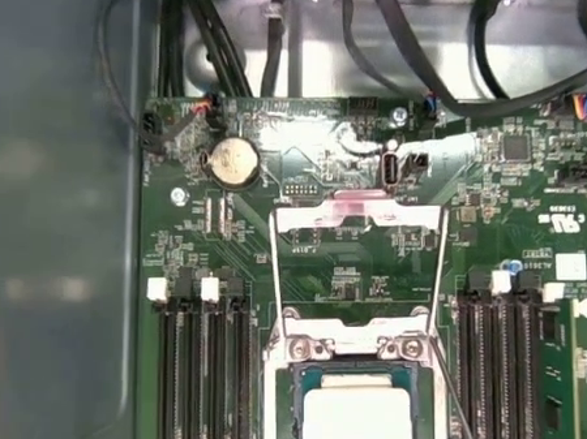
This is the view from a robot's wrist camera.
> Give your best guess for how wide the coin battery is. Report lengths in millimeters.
22 millimeters
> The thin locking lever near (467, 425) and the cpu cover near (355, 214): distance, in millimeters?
100 millimeters
